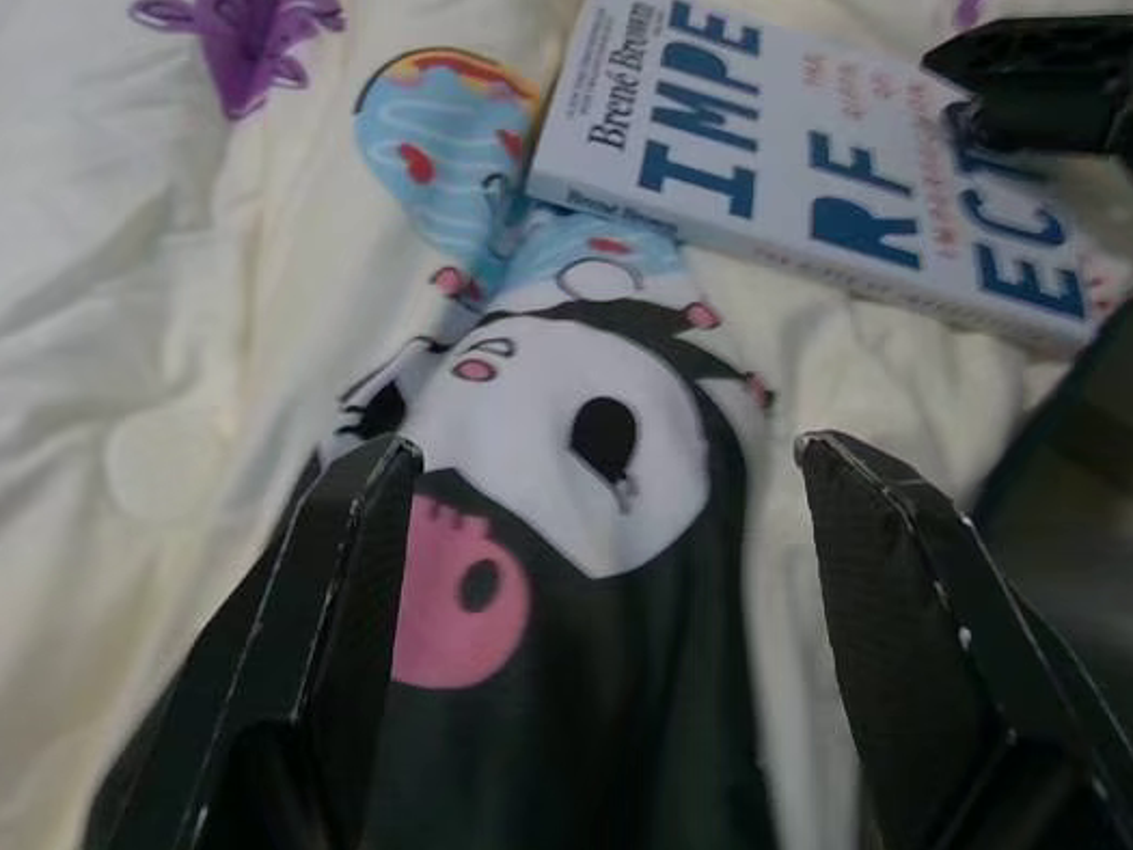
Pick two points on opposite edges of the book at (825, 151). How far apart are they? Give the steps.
True span ≈ 19.9 cm
Opposite edges: (561, 72), (1075, 227)
Apparent span = √((1075 − 561)² + (227 − 72)²) = 537 px
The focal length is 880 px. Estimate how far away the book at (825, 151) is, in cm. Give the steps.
Depth = focal length × true span / apparent span = 880 × 19.9 / 537 = 32.6 cm
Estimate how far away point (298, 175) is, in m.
0.279
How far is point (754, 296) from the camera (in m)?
0.276
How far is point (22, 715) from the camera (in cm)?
17.6
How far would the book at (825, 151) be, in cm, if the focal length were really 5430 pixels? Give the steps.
Depth = focal length × true span / apparent span = 5430 × 19.9 / 537 = 201.2 cm
